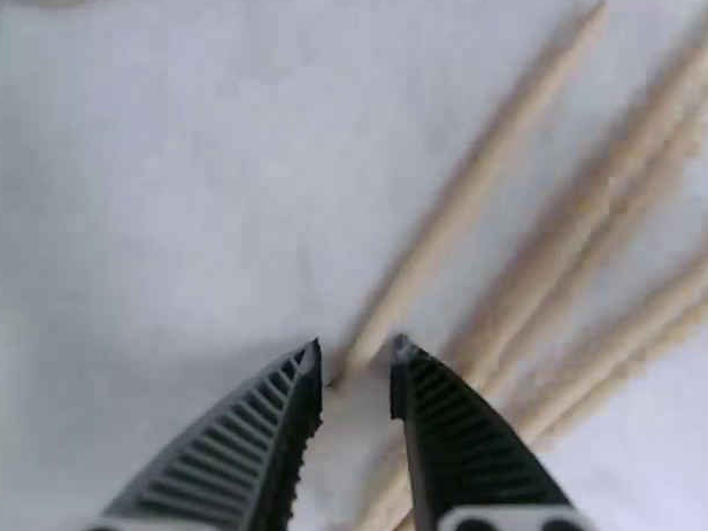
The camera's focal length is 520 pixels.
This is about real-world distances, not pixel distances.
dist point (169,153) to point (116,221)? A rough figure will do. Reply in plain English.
The 3D distance between point (169,153) and point (116,221) comes to 0.02 meters.
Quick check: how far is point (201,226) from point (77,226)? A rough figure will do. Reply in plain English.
The estimated distance from point (77,226) to point (201,226) is 0.03 meters.
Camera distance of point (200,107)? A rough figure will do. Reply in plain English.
From the lens, point (200,107) is about 0.11 meters away.
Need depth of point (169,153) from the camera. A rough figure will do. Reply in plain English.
The distance between the camera and point (169,153) comes out to 0.11 meters.
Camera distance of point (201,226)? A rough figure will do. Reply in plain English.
Point (201,226) lies at roughly 0.12 meters from the camera.
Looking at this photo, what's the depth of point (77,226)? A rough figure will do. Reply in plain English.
Looking through the camera, point (77,226) is about 0.12 meters away.
